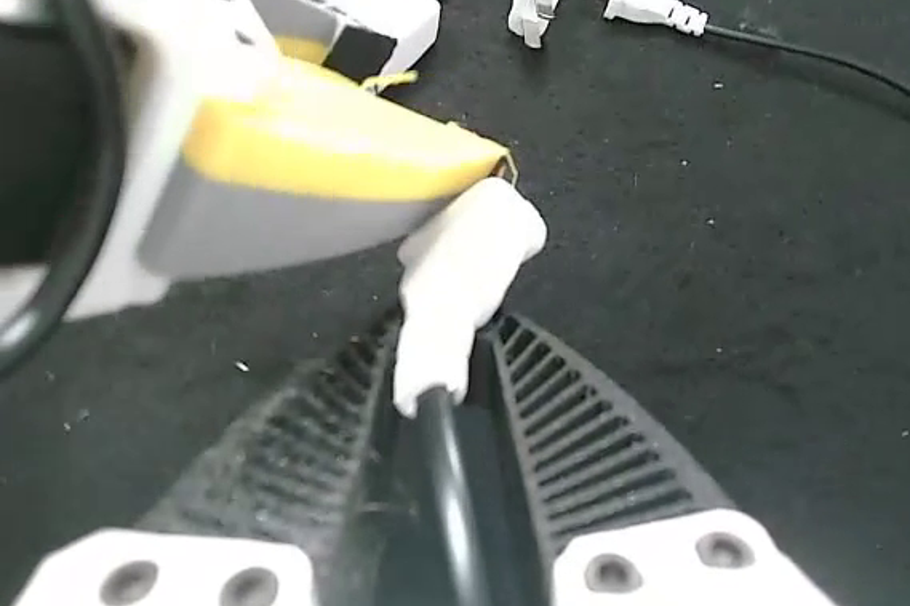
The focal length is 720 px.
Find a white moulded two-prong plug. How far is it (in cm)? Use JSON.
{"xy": [467, 266], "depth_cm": 11.5}
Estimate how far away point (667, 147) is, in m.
0.26
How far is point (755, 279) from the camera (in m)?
0.24
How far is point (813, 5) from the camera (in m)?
0.31
